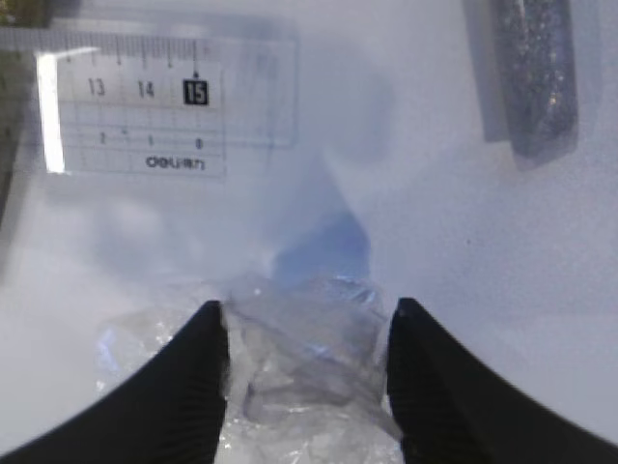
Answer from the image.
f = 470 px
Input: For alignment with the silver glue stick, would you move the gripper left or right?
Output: Hmm, right.
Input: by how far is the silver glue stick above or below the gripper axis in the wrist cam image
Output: Move 0.058 m up.
